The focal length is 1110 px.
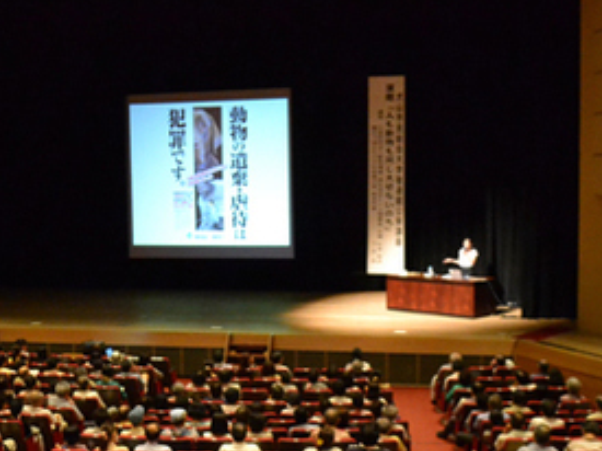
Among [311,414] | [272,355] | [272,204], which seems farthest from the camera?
[272,204]

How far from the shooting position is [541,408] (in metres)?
10.5

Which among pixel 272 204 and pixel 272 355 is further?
pixel 272 204

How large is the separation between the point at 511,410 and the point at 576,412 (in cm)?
132

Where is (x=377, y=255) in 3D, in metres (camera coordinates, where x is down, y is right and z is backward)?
(0.52, 1.32, -19.60)

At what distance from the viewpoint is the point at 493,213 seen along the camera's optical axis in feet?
60.1

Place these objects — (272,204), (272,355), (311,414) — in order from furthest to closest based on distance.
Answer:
(272,204), (272,355), (311,414)

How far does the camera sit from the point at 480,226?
730 inches

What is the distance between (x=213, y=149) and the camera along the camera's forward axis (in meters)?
20.0

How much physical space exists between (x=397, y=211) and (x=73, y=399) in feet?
29.8

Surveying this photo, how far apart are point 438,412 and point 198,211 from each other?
752 centimetres

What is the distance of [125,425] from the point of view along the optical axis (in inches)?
393

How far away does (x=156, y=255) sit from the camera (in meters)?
20.5

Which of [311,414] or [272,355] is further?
[272,355]

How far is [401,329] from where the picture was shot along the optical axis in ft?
54.0

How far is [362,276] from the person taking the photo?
20778 mm

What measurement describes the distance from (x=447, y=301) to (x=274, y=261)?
4712 millimetres

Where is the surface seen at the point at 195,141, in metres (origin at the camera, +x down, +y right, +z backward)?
(-1.52, -1.91, -20.13)

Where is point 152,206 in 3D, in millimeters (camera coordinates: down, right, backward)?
(-342, -2731, -20272)

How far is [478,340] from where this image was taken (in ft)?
51.5

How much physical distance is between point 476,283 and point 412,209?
8.08 ft

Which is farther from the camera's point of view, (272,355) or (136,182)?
(136,182)

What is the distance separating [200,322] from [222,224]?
3010 millimetres
